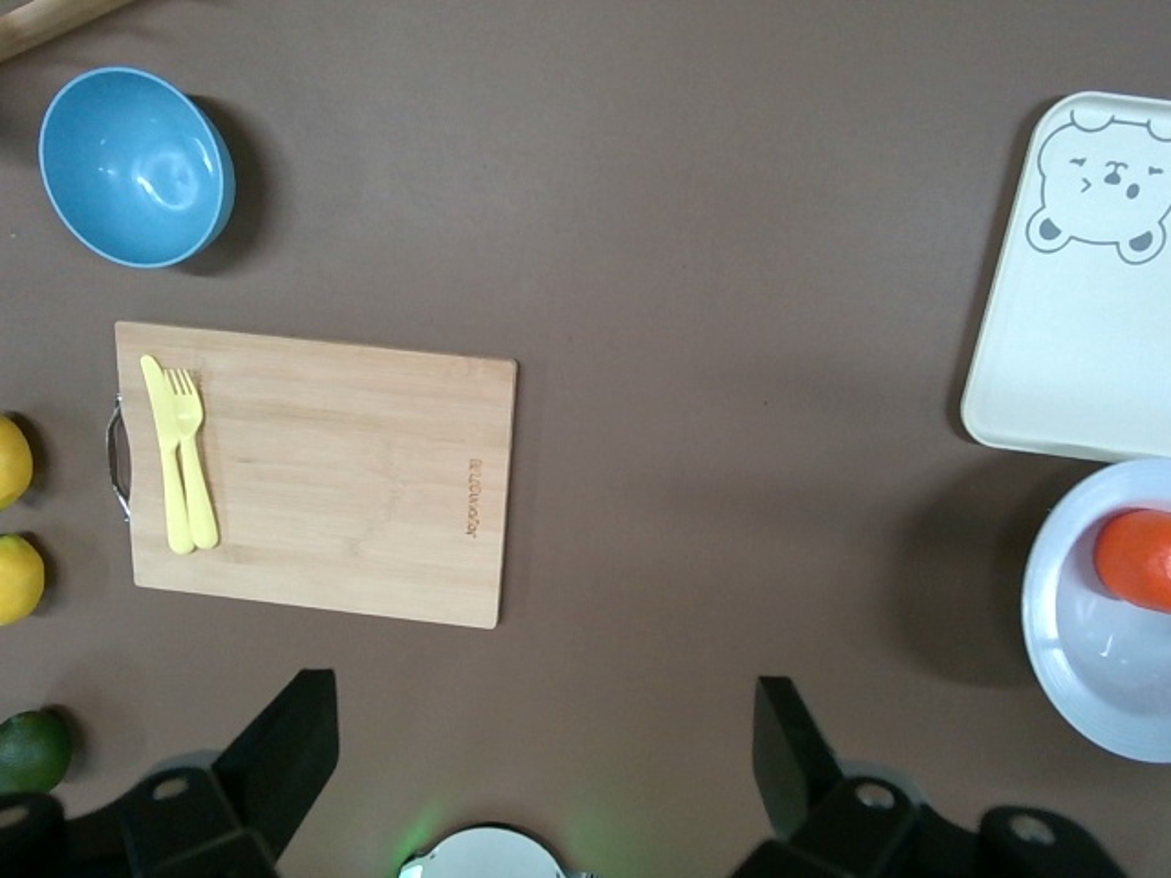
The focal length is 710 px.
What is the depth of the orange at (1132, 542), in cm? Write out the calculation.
Real size ≈ 7.1 cm
Opposite edges: (1132, 511), (1132, 600)
Apparent size = 600 - 511 = 89 px
Depth = focal length * real size / apparent size = 710 * 7.1 / 89 = 56.6 cm
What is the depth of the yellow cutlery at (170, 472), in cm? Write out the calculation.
Real size ≈ 16.8 cm
Opposite edges: (154, 360), (183, 553)
Apparent size = sqrt((183 - 154)^2 + (553 - 360)^2) = 195 px
Depth = focal length * real size / apparent size = 710 * 16.8 / 195 = 61.2 cm
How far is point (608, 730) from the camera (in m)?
0.66
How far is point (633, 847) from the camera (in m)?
0.69
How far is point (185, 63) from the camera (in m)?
0.54
